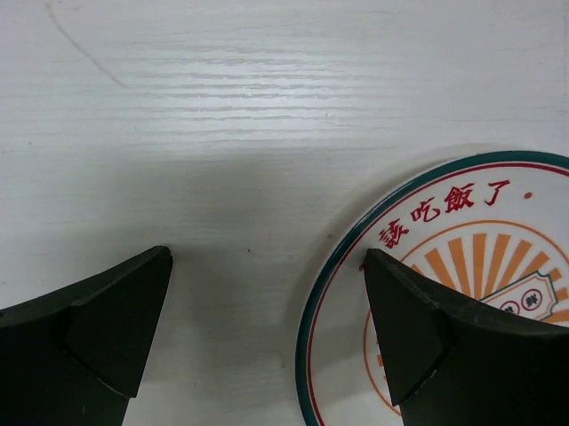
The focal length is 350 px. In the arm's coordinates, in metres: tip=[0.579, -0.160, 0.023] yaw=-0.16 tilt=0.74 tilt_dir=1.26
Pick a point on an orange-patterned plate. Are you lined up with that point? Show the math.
Orange-patterned plate: pixel (476, 222)
Spot straight below the gripper: (263, 251)
Error right in the picture ≈ 0.096 m
Error up in the picture ≈ 0.012 m
Picture right, in the arm's axes = (cos(yaw), sin(yaw)) = (cos(-0.16), sin(-0.16)) = (0.987, -0.159)
Picture up, in the arm's axes = (-sin(yaw), cos(yaw)) = (0.159, 0.987)
Move = error right × picture right + error up × picture up = 0.096 × (0.987, -0.159) + 0.012 × (0.159, 0.987) = (0.097, -0.003) m
New position = tip + move = (0.579, -0.160) + (0.097, -0.003) = (0.676, -0.163) m
Length of the move = √(0.097² + (-0.003)²) = 0.097 m
Lined up (within 0.02 m)? 0.097 ≥ 0.02, so no
